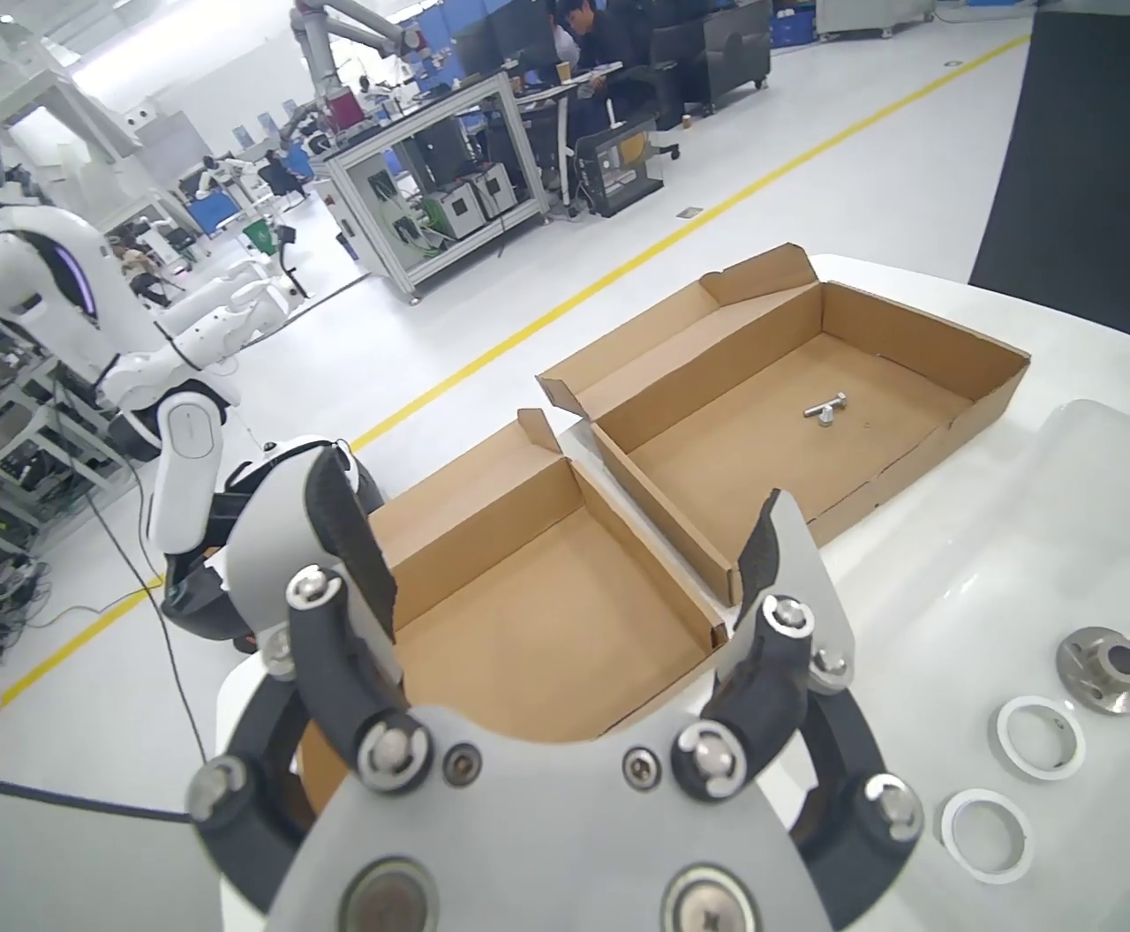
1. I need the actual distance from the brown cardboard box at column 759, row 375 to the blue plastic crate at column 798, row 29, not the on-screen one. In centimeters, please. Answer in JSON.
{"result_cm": 617.3}
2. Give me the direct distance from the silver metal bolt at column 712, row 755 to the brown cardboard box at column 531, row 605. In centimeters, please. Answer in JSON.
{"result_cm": 35.8}
